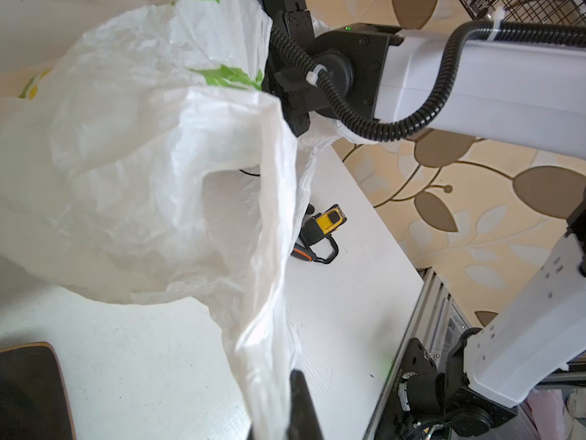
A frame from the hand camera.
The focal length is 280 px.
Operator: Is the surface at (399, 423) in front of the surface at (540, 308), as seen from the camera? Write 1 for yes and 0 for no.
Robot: 0
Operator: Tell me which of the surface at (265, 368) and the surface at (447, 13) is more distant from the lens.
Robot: surface at (447, 13)
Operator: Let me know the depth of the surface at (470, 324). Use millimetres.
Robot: 672
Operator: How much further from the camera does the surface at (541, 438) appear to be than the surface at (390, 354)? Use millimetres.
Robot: 161
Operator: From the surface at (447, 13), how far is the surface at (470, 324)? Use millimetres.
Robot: 614
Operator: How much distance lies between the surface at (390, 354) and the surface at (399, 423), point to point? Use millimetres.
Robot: 92
